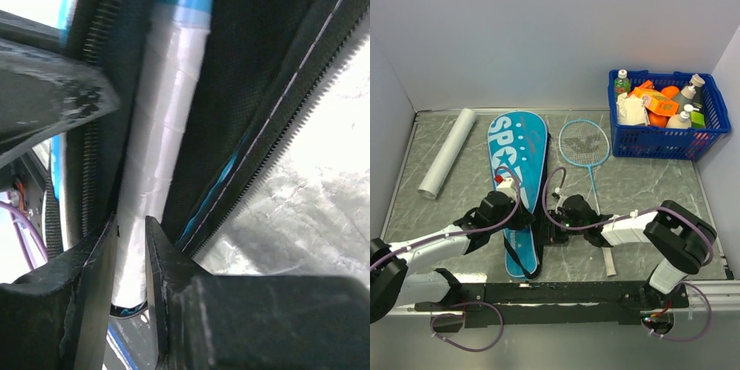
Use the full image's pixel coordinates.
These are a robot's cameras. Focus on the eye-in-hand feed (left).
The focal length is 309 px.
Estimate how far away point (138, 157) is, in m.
0.135
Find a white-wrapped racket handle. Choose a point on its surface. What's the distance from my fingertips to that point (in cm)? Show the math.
Where the fingertips would meet: pixel (130, 222), depth ≈ 14.9 cm
White-wrapped racket handle: pixel (167, 115), depth ≈ 12.4 cm
Ahead = object depth - fingertip depth = 12.4 - 14.9 = -2.5 cm
Right of the fingertips ≈ 1.6 cm
Down from the fingertips ≈ -4.6 cm
Total distance = √(ahead² + right² + down²) = √((-2.5)² + 1.6² + (-4.6)²) = 5.5 cm
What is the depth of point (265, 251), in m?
0.140
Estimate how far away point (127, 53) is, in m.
0.093
